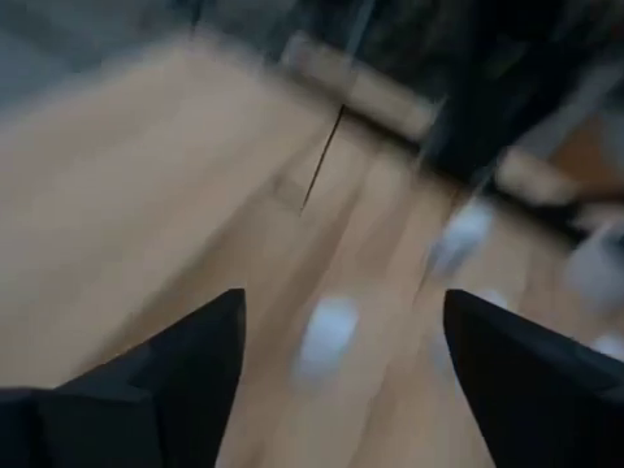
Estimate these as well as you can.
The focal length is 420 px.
Operator: Along the camera's optical axis, how much farther is point (x=12, y=89) than point (x=328, y=385) (millimetres)?
Robot: Approx. 1316 mm.
Operator: Is it the case that point (x=603, y=212) lies farther from the camera than point (x=358, y=427)?
Robot: Yes.
Operator: Compare point (x=497, y=389) with point (x=274, y=381): which one is closer to the camera?
Robot: Point (x=497, y=389).
Operator: what is distance of point (x=254, y=130) to the camera
I need it in millimetres.
Robot: Approx. 397 mm.
Operator: If you stretched a string from point (x=603, y=212) straight to point (x=274, y=381), how long would it be (millimetres)?
Robot: Approx. 578 mm.
Operator: Work out how far point (x=12, y=89) is from point (x=497, y=389). I need it in millimetres.
Robot: Approx. 2177 mm.
